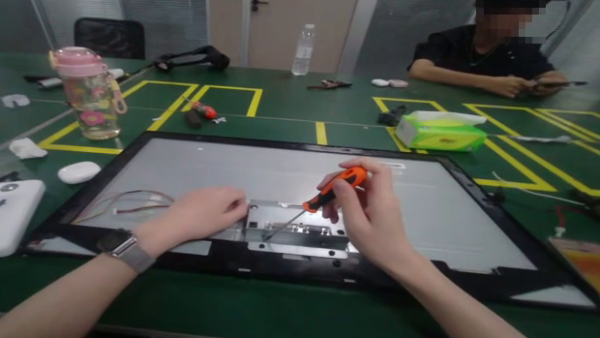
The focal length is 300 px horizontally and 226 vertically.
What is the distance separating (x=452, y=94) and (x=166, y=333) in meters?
1.247

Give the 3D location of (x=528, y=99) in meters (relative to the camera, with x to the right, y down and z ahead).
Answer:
(0.823, -0.344, 1.241)

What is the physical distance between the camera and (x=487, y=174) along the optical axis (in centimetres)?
61.8

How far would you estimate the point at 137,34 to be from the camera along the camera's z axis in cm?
151.3

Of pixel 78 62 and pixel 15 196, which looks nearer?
pixel 15 196

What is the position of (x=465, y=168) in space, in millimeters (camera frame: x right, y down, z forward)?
(300, -3, 618)

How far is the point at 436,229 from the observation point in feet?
1.479

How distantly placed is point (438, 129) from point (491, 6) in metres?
1.119

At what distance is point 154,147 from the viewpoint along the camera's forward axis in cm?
52.4

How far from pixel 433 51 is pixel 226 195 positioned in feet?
5.318

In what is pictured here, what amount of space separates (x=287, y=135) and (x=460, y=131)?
0.354 m

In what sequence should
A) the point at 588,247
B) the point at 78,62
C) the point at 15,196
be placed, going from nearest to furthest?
the point at 15,196, the point at 78,62, the point at 588,247

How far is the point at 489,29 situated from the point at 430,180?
1.330 meters

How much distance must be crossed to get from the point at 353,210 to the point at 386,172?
0.184 ft

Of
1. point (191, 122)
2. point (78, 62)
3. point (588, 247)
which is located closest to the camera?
point (78, 62)

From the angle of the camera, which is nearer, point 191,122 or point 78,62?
point 78,62

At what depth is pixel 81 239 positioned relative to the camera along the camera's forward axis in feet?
1.043

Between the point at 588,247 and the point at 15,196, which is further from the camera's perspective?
the point at 588,247

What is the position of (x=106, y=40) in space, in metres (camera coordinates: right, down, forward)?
(-1.131, -0.999, 1.520)

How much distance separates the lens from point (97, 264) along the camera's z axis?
0.254 metres

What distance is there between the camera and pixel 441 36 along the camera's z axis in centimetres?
147.7

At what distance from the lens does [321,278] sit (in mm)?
335

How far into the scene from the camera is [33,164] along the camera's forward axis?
0.444 metres
